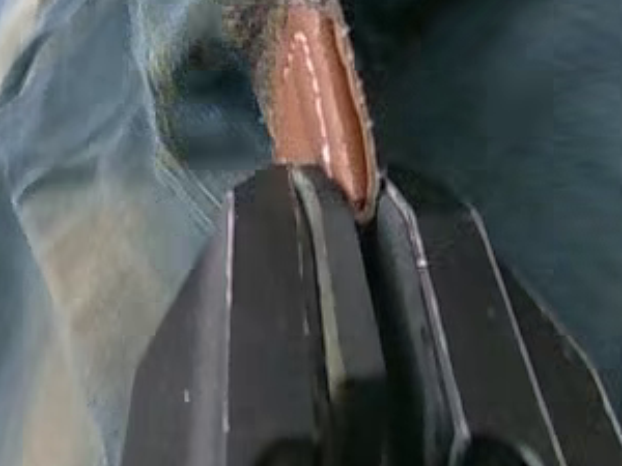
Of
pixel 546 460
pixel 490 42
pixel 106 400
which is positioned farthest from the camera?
pixel 106 400

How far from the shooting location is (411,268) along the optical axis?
2.79 inches

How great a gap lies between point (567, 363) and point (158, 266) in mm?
151

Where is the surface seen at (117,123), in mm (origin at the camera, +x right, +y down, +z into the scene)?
(-59, -34, 246)

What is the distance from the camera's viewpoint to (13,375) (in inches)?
11.50

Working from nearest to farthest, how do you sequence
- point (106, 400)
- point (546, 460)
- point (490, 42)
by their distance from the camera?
point (546, 460), point (490, 42), point (106, 400)

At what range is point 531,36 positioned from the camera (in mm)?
113

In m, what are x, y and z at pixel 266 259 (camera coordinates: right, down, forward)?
(-0.004, 0.002, 0.069)

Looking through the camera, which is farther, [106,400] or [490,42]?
[106,400]

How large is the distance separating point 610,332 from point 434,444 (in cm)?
4.3

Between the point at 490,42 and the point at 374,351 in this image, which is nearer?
the point at 374,351

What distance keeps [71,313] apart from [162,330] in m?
0.17

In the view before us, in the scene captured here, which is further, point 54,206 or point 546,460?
point 54,206

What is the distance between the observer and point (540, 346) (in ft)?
0.22

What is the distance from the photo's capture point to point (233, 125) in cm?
12.4

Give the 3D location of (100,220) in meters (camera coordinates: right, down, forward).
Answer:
(-0.060, -0.004, 0.231)

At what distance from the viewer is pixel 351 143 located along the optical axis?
8.6 centimetres

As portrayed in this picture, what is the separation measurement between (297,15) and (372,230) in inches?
1.19

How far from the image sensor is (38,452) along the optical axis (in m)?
0.26

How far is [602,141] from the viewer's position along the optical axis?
10.3 centimetres

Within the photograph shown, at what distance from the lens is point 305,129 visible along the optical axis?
9.1cm

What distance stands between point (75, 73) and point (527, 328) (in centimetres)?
23.0

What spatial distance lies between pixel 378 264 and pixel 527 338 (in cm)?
1.6
